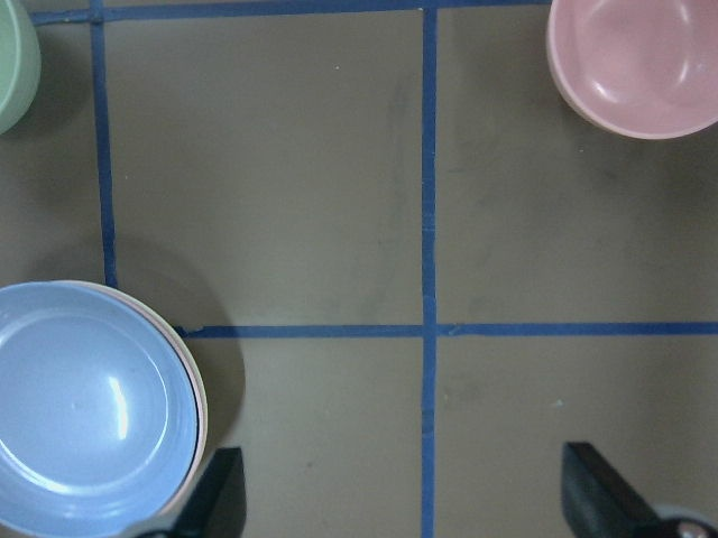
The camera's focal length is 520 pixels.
distance from the spot at pixel (651, 212) to the spot at pixel (68, 469) (mm)? Roughly is fine.
Around 492 mm.
Estimate depth: the spot at pixel (440, 259). In mm, please. Roughly is fine.
About 390 mm from the camera.
Please report the distance between the lens and the spot at pixel (68, 469). In mm, please. Roughly is fine.
Depth: 414 mm.
distance camera the spot at pixel (145, 407)
In mm, please. Roughly is fine.
I'd estimate 406 mm.
The spot at pixel (555, 150) closer than 690 mm to the lens?
Yes.
